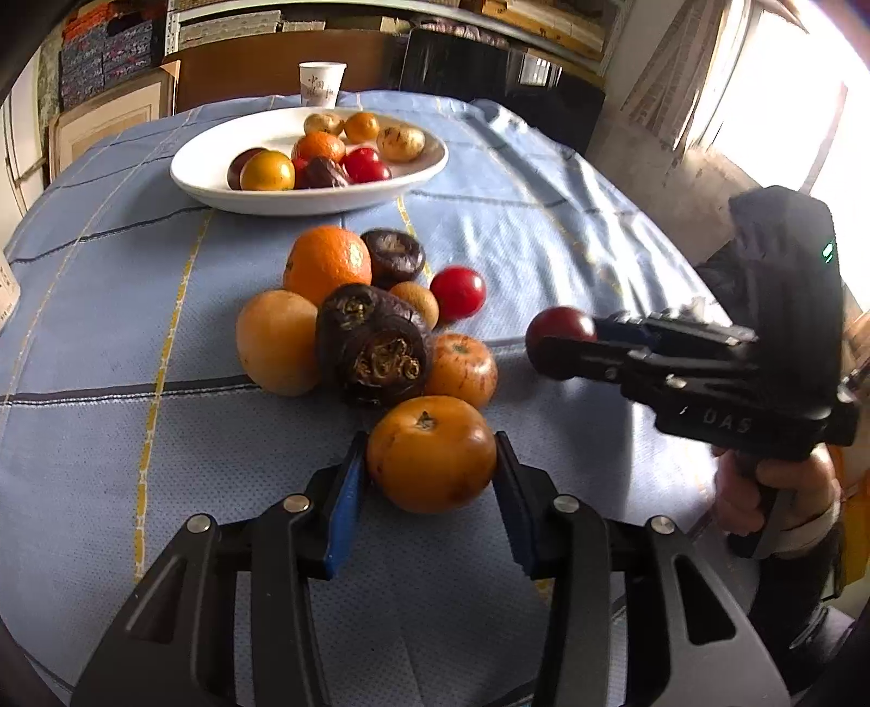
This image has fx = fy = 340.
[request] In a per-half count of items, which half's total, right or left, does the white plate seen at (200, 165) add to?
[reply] left
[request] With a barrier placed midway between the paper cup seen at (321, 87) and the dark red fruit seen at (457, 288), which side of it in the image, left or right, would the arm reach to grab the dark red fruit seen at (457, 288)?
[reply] right
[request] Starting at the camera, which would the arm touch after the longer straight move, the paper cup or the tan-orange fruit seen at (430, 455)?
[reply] the paper cup
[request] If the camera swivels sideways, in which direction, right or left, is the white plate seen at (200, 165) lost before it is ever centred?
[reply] right
